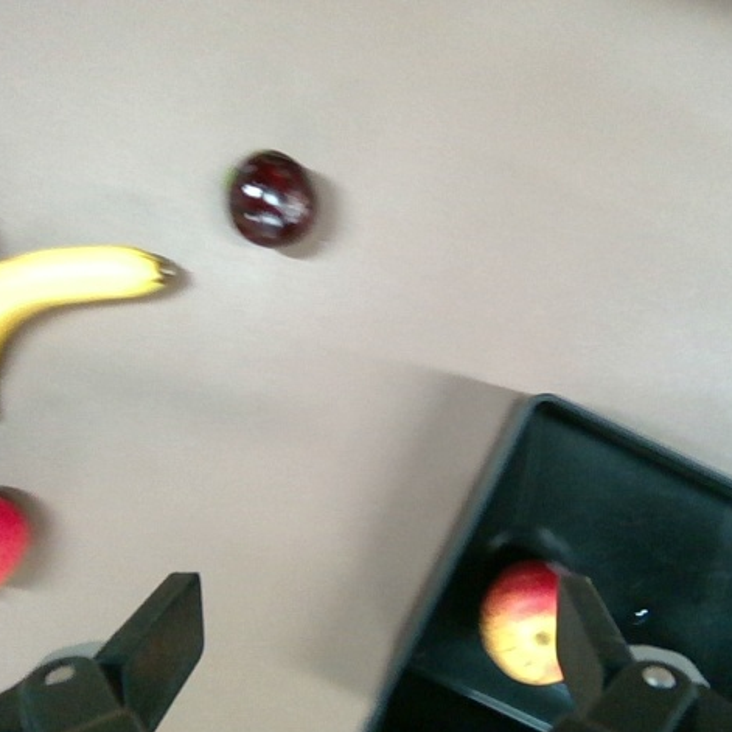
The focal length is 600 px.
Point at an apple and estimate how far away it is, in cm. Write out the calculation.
Pixel: (521, 599)
Endpoints: (517, 563), (522, 683)
Span in pixels = sqrt((522 - 517)**2 + (683 - 563)**2) = 120 px
True span ~ 7.3 cm
Distance from the camera = focal length * true span / span in pixels = 600 * 7.3 / 120 = 36.5 cm
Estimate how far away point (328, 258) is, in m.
0.43
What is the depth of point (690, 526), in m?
0.43
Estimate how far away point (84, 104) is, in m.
0.43
